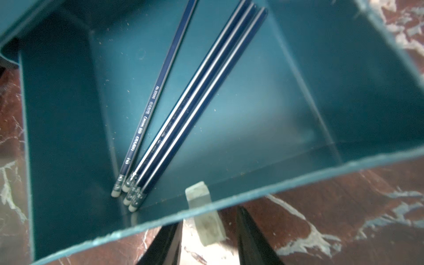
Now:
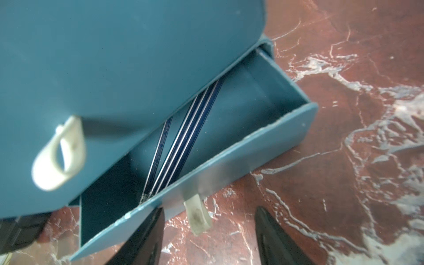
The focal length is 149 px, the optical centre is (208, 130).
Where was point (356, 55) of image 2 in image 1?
out of view
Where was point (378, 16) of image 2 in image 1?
out of view
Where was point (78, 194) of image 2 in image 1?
[12, 27]
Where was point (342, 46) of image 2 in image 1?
out of view
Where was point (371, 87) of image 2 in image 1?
out of view
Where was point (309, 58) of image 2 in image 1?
out of view
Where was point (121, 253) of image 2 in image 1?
on the gripper
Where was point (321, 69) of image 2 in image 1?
out of view
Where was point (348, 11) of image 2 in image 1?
out of view
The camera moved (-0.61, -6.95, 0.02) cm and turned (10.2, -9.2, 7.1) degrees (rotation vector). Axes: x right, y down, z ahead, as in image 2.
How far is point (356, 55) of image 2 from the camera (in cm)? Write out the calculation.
Same point in image 1: out of view, so can't triangulate
Depth: about 12.0 cm
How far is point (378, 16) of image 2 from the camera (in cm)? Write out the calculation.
Same point in image 1: out of view, so can't triangulate
Depth: about 12.0 cm
